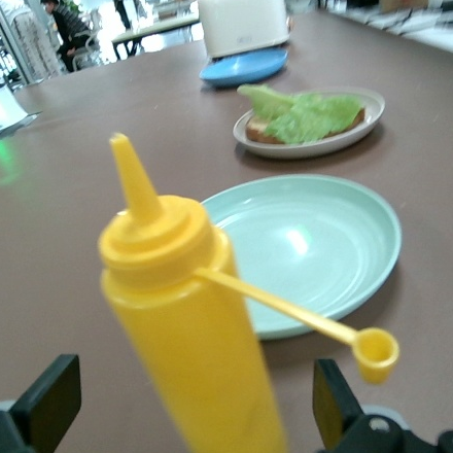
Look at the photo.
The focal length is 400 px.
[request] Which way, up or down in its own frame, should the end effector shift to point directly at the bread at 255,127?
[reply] Up
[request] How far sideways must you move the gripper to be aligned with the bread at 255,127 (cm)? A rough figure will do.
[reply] Right by 5 cm
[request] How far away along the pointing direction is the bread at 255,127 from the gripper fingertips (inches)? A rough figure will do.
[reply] About 15 in
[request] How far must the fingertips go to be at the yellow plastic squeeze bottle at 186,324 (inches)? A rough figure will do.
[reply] About 2 in
